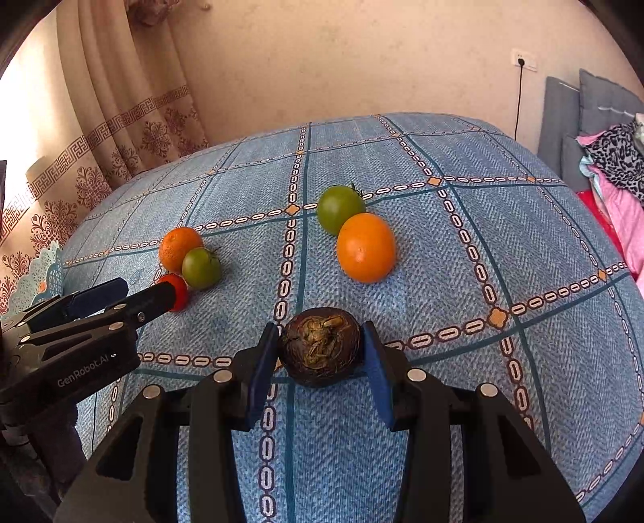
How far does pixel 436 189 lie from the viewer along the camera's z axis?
0.609 feet

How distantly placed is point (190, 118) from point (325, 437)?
1.144 meters

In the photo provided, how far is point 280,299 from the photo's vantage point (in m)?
0.151

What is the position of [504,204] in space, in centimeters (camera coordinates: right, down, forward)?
(15.5, -5.1, 16.2)

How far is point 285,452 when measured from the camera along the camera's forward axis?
0.300 ft

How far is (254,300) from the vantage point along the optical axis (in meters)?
0.153

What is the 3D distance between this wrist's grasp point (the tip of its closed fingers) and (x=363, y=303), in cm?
3.0

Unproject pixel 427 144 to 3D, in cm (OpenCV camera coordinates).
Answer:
(12.4, -14.0, 24.3)

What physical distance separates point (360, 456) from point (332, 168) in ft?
0.798

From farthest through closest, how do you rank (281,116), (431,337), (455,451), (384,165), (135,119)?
(281,116) > (135,119) > (384,165) > (431,337) > (455,451)

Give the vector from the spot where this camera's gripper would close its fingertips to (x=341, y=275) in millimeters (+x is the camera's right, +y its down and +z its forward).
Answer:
(12, -30, 26)

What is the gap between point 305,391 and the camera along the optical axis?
0.112 m

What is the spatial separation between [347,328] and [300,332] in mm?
21

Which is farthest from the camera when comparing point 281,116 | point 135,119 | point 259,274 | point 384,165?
point 281,116

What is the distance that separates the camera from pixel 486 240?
0.143 meters

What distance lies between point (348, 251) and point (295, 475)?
0.392 feet

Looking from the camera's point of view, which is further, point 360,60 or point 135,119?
point 360,60

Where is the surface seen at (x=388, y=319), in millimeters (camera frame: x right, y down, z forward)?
(37, 29, 128)

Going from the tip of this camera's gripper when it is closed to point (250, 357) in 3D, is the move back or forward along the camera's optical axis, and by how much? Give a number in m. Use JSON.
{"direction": "back", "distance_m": 0.044}

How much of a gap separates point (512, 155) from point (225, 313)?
0.343 meters

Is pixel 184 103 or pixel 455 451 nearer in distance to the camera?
pixel 455 451

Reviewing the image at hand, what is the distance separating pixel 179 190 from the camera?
290 mm

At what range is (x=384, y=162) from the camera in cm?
23.0

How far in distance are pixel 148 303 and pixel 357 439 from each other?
12.7 cm

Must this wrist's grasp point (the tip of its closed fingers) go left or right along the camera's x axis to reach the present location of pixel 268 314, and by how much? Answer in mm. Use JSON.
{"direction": "left", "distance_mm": 32}

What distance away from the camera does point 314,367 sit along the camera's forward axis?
0.325 feet

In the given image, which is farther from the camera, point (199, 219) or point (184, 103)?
point (184, 103)
